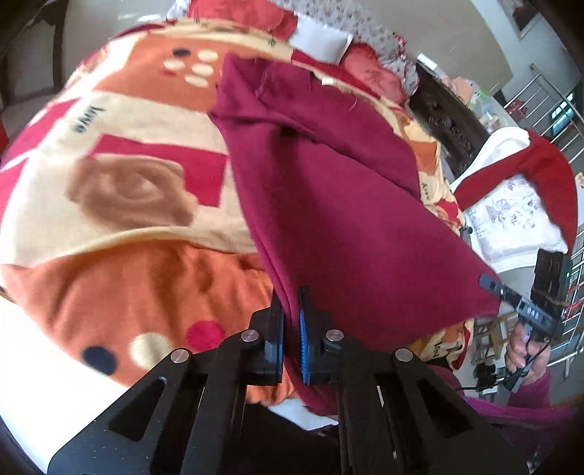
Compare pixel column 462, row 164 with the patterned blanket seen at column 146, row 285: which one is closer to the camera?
patterned blanket seen at column 146, row 285
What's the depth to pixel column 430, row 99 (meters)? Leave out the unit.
1.049
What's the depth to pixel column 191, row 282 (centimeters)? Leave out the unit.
17.6
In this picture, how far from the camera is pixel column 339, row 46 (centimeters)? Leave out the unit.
70.6
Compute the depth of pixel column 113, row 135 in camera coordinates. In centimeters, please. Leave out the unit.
18.6
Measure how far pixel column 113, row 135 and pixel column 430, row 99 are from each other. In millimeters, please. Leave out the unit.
1632
